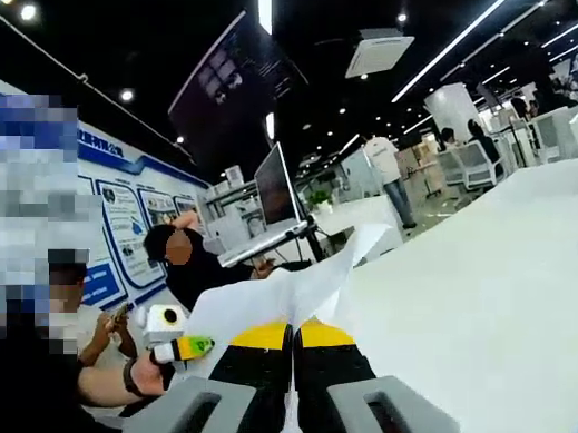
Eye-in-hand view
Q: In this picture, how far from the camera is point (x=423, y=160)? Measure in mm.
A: It's about 4365 millimeters away.
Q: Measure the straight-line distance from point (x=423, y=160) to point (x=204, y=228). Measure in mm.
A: About 4719 millimeters apart.
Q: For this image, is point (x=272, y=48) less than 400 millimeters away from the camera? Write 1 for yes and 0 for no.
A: 0
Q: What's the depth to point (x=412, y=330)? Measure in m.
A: I'd estimate 0.233 meters.
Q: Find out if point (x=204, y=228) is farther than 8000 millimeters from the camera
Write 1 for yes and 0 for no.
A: 0
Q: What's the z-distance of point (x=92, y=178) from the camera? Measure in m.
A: I'd say 1.526 meters.
